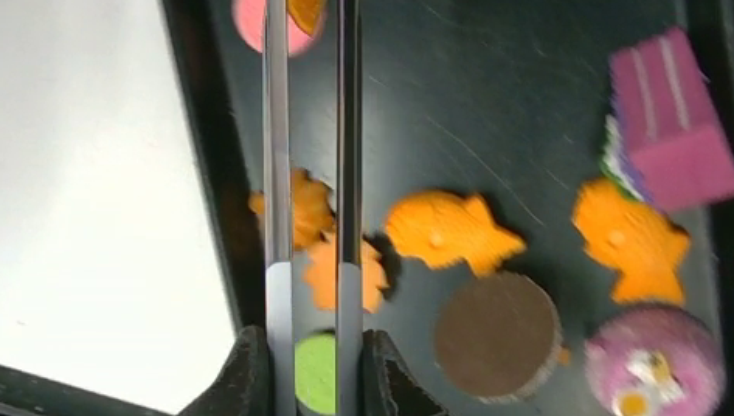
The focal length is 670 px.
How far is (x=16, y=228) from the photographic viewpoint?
402mm

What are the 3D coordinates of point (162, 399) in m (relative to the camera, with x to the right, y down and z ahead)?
(-0.123, 0.115, 0.388)

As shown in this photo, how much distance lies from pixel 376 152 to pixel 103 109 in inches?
6.33

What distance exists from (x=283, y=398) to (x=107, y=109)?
12.21 inches

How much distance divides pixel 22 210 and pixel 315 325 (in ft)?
0.654

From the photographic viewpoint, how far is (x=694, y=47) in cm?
28.6

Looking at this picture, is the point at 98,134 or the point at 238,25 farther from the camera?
the point at 98,134

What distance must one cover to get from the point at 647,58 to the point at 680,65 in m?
0.019

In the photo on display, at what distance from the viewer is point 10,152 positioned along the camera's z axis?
0.396 meters

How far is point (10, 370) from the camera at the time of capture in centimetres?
42.3

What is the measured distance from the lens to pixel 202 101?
0.338 m

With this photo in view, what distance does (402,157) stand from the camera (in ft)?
1.080

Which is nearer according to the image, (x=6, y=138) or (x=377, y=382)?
(x=377, y=382)

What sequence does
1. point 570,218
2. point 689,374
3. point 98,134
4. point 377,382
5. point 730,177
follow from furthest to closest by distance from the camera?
point 98,134 > point 570,218 > point 689,374 > point 730,177 > point 377,382

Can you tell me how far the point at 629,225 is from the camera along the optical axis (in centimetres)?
28.9

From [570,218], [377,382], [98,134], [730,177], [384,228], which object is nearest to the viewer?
[377,382]

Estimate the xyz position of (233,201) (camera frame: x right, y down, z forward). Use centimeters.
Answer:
(-7.0, -0.3, 34.7)

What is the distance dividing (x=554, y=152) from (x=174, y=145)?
0.197 metres

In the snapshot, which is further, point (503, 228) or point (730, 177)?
point (503, 228)

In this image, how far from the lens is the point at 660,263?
290 mm

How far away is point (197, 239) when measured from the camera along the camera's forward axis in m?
0.367

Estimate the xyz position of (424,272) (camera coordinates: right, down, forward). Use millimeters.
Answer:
(28, 32, 333)

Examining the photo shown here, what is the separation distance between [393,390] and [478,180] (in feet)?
0.747
